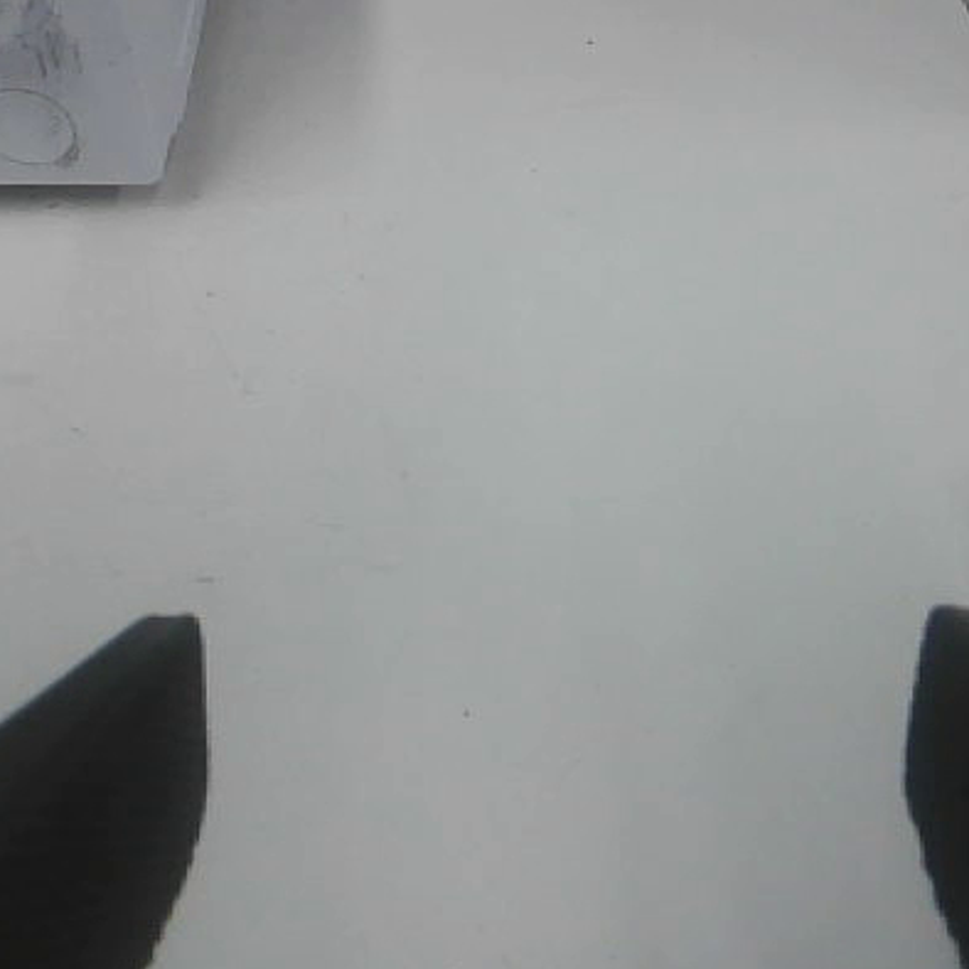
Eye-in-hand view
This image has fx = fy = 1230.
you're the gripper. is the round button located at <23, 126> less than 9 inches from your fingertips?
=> no
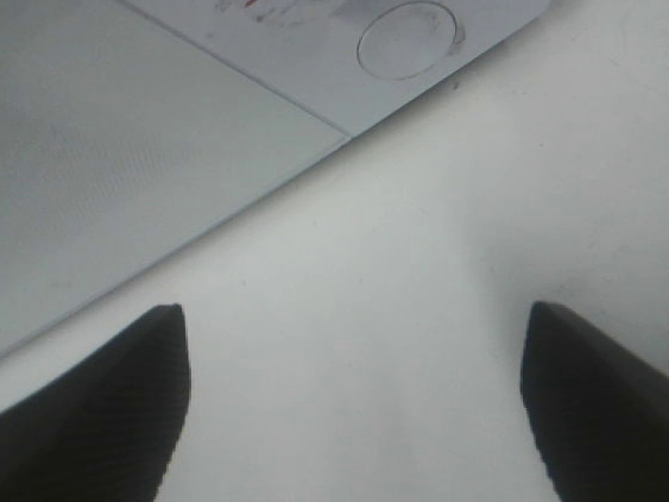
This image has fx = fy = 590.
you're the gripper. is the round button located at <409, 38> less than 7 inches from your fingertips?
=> yes
